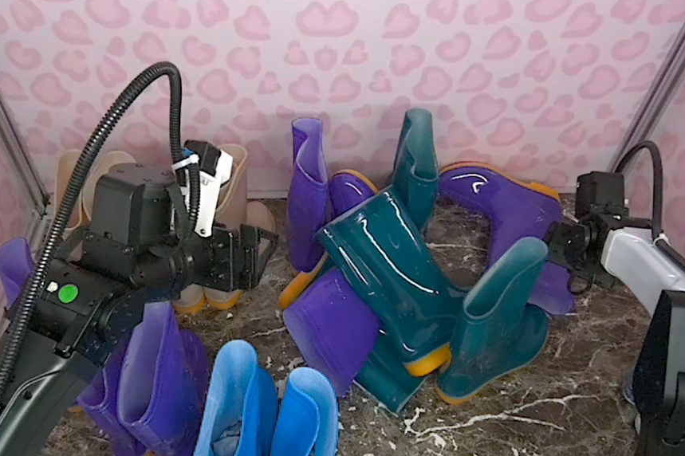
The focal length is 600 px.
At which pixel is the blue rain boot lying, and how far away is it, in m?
(308, 418), 0.666 m
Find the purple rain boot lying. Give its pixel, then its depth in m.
(316, 199), 0.907 m
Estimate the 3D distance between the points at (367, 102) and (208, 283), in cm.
62.3
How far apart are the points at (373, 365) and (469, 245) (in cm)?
34.2
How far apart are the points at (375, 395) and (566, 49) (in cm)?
67.6
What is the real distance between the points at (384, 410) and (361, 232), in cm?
28.3
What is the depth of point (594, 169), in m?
1.234
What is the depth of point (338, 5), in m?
0.970
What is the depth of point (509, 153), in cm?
120.0
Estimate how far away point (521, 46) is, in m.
1.022
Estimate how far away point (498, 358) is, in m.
0.932
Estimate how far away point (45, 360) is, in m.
0.437
